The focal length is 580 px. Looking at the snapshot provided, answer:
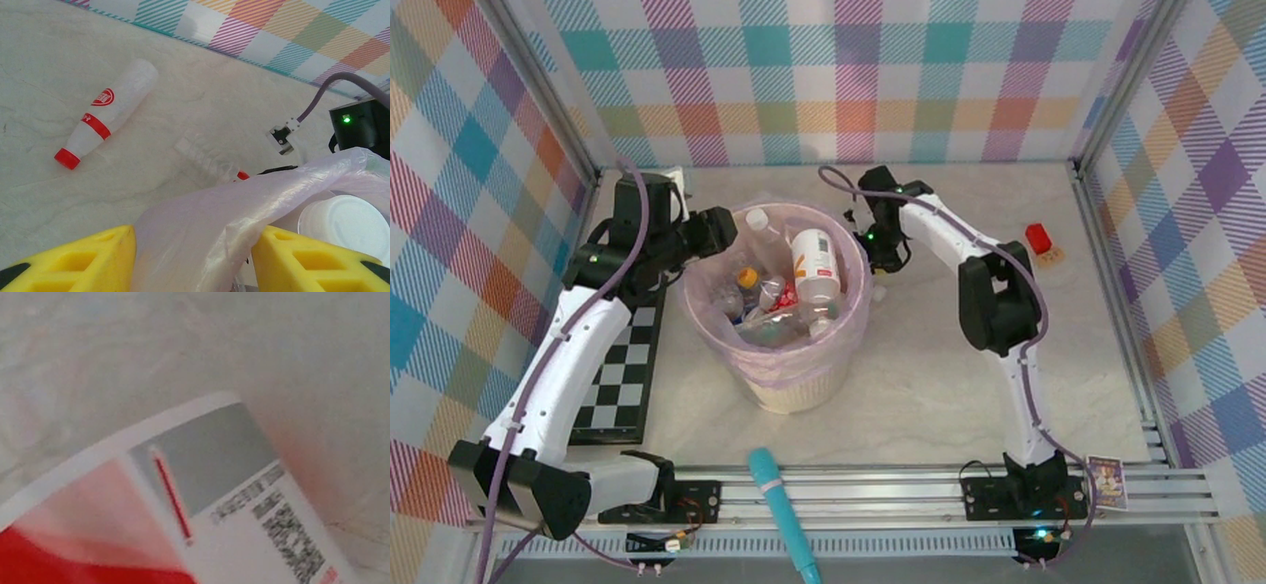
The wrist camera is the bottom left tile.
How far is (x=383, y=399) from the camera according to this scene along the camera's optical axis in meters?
0.11

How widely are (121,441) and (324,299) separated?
0.06 metres

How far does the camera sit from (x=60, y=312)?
0.439 ft

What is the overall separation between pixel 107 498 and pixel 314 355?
0.06 metres

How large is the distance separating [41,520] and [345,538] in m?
0.07

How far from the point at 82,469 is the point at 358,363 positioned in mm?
65

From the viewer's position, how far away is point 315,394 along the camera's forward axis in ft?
0.38

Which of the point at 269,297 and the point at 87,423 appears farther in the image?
the point at 87,423

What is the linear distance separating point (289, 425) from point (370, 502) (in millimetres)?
22

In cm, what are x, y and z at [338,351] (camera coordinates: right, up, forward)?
(2.7, 1.6, 11.2)

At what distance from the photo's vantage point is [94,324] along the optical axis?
131 millimetres

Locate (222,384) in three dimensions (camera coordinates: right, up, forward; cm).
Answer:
(0.6, 1.1, 12.2)

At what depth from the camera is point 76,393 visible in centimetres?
13.6

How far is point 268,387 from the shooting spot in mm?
118

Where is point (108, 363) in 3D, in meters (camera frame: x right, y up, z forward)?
(-0.020, 0.017, 0.131)

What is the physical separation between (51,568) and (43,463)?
80mm

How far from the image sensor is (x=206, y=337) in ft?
0.40

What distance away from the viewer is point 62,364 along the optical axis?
0.446 feet

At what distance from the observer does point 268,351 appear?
117 mm
